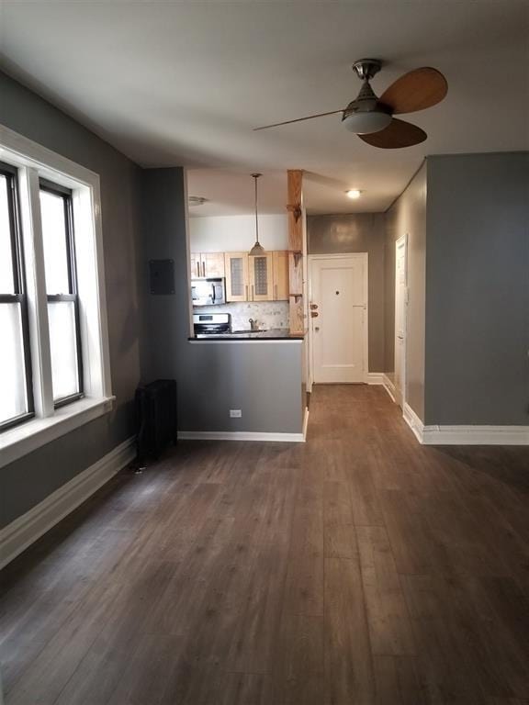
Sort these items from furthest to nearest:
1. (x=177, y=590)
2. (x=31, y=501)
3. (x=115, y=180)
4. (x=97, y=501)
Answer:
(x=115, y=180) → (x=97, y=501) → (x=31, y=501) → (x=177, y=590)

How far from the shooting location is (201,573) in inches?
90.6

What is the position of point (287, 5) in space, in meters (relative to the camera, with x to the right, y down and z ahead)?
(0.10, -1.47, 1.95)

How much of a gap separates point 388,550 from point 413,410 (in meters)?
2.44

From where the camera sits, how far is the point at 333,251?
6.94 m

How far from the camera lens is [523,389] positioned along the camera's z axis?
4.16m

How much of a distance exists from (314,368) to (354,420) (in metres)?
2.13

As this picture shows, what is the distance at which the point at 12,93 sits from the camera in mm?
2525

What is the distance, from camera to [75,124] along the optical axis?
10.4ft

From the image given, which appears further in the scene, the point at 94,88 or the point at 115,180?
the point at 115,180

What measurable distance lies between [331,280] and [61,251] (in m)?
4.45

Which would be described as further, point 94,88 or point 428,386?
point 428,386

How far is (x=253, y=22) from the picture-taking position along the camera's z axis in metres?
2.07

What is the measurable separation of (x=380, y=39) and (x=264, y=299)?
15.3ft

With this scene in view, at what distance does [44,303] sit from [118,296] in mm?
1050

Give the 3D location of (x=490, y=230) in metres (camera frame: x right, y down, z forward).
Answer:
(2.01, -1.08, 4.09)

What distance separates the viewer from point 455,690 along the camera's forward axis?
1594 mm

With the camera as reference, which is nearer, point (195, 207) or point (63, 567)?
point (63, 567)

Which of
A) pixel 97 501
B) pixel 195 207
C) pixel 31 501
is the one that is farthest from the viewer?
pixel 195 207

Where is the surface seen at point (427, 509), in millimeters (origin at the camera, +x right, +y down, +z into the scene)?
(1051, 1010, 2971)

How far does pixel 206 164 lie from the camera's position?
420cm

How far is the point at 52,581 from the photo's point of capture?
225cm

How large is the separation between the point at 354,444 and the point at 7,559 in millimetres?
2893
